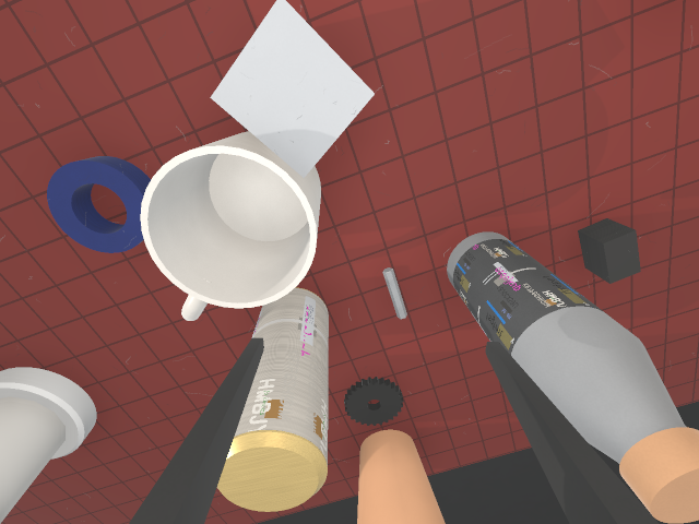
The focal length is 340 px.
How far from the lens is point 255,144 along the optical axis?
0.16m

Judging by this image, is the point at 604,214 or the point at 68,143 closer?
the point at 68,143

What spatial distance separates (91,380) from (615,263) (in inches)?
16.55

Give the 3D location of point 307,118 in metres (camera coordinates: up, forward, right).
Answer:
(0.062, 0.148, -0.018)

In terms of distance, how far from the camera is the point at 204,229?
0.21m

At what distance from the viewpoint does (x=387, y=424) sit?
13.09 inches

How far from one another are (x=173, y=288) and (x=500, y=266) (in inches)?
9.10

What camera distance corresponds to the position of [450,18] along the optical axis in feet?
0.65

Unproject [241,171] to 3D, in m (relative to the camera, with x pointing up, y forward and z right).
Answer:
(0.058, 0.222, -0.070)

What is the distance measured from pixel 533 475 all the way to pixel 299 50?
1900 millimetres

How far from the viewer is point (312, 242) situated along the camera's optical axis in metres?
0.16

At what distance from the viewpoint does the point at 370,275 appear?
0.26 meters

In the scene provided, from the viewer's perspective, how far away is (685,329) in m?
0.30

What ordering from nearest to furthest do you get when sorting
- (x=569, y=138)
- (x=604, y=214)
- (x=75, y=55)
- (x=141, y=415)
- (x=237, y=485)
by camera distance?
(x=237, y=485) < (x=75, y=55) < (x=569, y=138) < (x=604, y=214) < (x=141, y=415)

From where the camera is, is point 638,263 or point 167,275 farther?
point 638,263

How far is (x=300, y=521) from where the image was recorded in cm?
156.1

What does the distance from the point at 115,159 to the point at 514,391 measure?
249 millimetres
